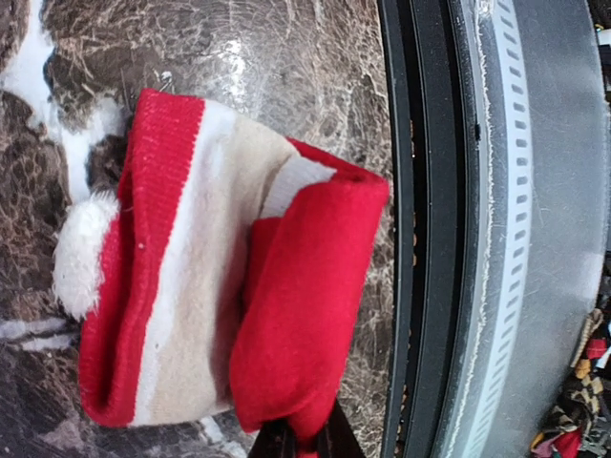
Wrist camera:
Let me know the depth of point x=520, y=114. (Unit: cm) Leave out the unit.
15.4
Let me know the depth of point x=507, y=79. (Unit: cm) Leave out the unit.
14.5
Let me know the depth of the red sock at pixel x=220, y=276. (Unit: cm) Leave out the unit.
7.1
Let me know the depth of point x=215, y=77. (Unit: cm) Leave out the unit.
7.9
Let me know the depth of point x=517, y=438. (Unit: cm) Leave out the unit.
27.9
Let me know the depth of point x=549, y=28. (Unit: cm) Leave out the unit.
18.3
